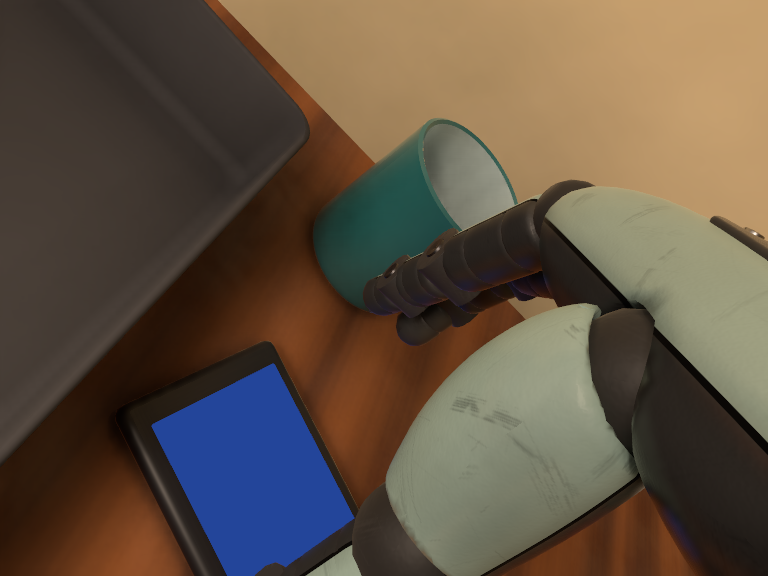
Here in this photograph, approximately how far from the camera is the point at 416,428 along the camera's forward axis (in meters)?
0.088

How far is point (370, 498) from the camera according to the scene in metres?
0.095

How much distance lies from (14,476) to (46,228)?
0.080 m

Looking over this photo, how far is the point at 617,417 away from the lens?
74 mm

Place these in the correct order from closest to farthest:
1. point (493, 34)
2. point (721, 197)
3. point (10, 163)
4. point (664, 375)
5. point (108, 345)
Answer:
point (664, 375)
point (108, 345)
point (10, 163)
point (493, 34)
point (721, 197)

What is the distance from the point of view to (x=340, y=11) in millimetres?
579

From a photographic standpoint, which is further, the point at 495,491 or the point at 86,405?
the point at 86,405

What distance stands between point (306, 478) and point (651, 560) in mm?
272

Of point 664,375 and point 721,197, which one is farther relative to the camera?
point 721,197

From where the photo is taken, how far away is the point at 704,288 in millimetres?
73

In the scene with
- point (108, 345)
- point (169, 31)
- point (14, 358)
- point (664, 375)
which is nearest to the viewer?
point (664, 375)

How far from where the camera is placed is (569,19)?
0.530 m

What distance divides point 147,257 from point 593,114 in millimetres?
454

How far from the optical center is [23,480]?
0.187 metres

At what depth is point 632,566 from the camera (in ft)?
1.275

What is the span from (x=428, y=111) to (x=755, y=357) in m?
0.584

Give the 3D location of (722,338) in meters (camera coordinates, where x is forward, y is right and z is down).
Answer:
(0.066, 0.034, 0.005)

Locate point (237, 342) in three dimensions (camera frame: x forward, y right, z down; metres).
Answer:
(0.257, -0.057, 0.021)

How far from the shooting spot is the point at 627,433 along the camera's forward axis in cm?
7.4

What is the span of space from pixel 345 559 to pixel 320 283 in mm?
214

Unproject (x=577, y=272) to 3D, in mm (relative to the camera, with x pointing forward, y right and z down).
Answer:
(93, 28, -2)

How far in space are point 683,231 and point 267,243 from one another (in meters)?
0.223

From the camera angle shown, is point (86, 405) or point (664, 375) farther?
point (86, 405)
